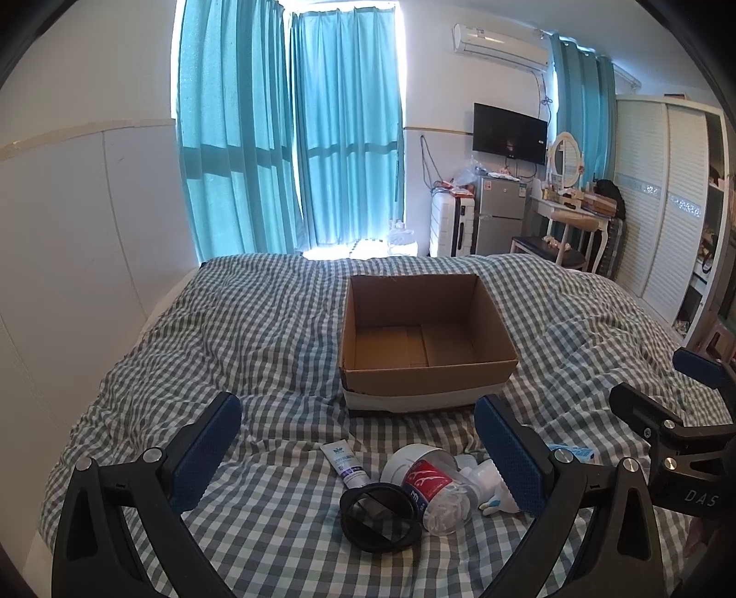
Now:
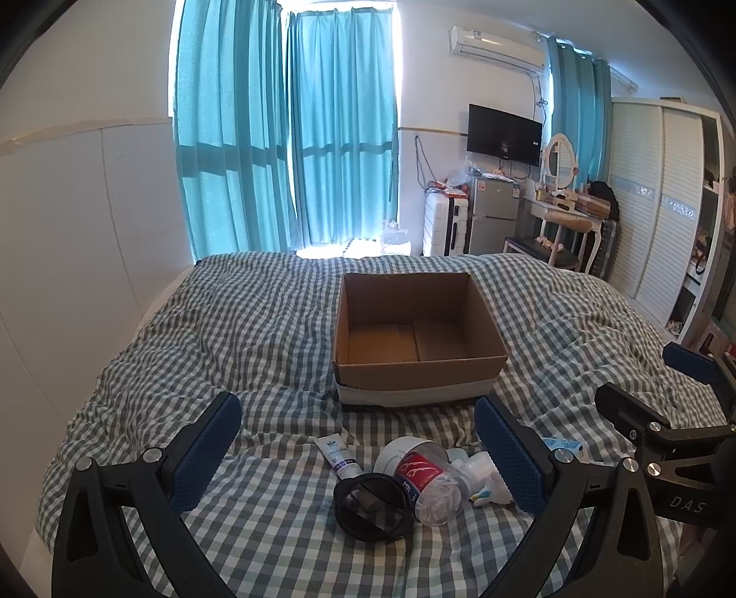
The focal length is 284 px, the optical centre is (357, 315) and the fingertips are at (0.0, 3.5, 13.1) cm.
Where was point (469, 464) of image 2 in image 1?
[478, 471]
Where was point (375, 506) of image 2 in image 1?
[382, 515]
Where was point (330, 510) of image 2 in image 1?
[336, 520]
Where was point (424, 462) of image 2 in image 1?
[433, 471]
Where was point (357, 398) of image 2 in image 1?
[364, 404]
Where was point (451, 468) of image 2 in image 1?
[460, 476]
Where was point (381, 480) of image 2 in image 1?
[388, 489]
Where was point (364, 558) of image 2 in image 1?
[370, 569]
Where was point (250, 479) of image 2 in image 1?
[254, 487]
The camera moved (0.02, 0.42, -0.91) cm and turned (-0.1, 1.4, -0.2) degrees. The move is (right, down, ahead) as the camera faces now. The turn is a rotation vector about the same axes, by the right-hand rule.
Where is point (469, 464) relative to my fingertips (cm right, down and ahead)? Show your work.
Match in image 1: (478, 471)
Lens distortion: too large to triangulate
Depth ≈ 25.0 cm
Right of the camera ≈ 11.7 cm
Down from the camera ≈ 15.6 cm
Offset = (right, down, depth) - fingertips = (11.7, 15.6, 25.0) - (0.0, 3.5, 13.1) = (11.7, 12.1, 11.9) cm
If I closed now, would that point be between the fingertips? no
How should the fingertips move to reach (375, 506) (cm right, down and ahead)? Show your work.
Match in image 1: (382, 515)
Lens distortion: too large to triangulate
Depth ≈ 23.0 cm
Right of the camera ≈ 1.7 cm
Down from the camera ≈ 18.6 cm
Offset = (right, down, depth) - fingertips = (1.7, 18.6, 23.0) - (0.0, 3.5, 13.1) = (1.7, 15.1, 9.9) cm
If I closed now, would that point be between the fingertips? no
